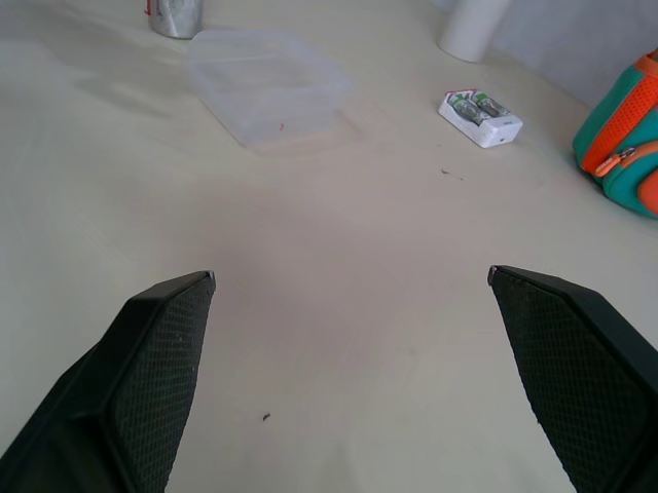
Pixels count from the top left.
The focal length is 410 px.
Operator: Answer this for the image: the point at (x=166, y=394) closer to the camera than the point at (x=322, y=120)? (yes/no)
Robot: yes
Operator: Answer this for the image: the point at (x=154, y=101) closer to the camera than the point at (x=555, y=427)? (yes/no)
Robot: no
Operator: Answer this for the image: the point at (x=418, y=118) closer to the camera than the point at (x=137, y=131)? (yes/no)
Robot: no
Operator: How far is the point at (x=450, y=30) from me, looking through this camera?
Robot: It's about 596 millimeters away.
Operator: How far do you reckon the point at (x=166, y=394) is from the point at (x=555, y=427)?
Robot: I'd say 71 millimeters.
